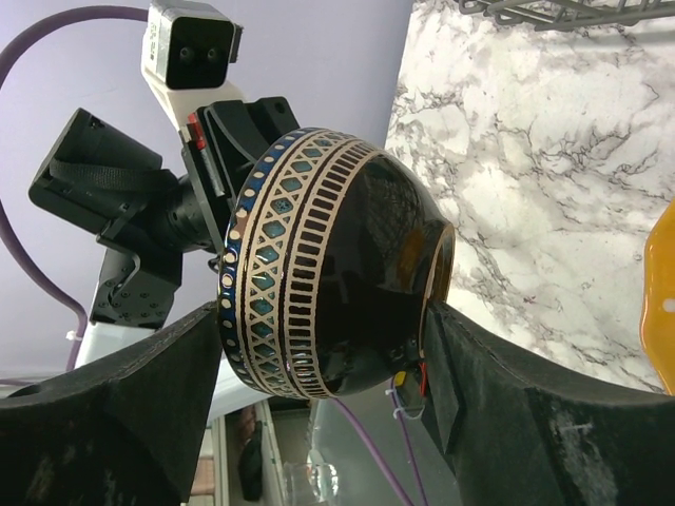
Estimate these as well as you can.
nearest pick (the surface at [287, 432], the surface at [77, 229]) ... The surface at [77, 229].
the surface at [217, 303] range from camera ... 134mm.
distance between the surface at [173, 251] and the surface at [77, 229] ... 396mm.
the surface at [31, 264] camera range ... 329mm.
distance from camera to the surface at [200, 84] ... 247mm.
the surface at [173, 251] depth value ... 333mm.
